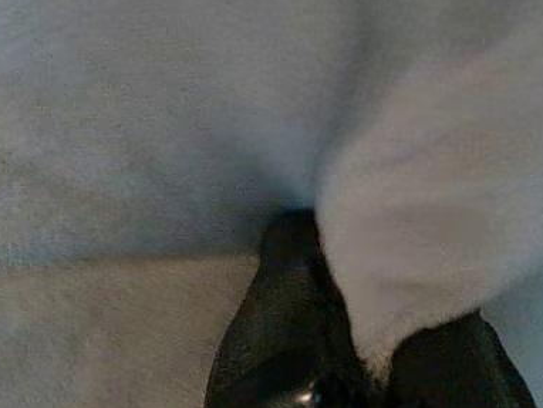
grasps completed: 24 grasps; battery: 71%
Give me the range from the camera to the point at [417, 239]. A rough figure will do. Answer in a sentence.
Along the camera's viewing axis, the point at [417, 239] is 7 centimetres out.
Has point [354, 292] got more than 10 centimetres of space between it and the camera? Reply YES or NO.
NO.
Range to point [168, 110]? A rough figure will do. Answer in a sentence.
In this image, the depth of point [168, 110] is roughly 8 centimetres.
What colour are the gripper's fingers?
Black
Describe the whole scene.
Two dark gripper fingers reach up from the bottom of the picture against pale, soft-looking material. A rounded, light fold or bulge sits between and above the fingers on the right. The view is close up and blurry, with a shaded grey area above a lighter, brownish area at the lower left.
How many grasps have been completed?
24 grasps have been completed.
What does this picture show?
It is a blurry close-up of a dark gripper's fingers against a pale, soft-looking material.
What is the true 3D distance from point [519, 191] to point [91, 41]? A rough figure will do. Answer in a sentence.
Going straight from point [519, 191] to point [91, 41] covers 6 centimetres.
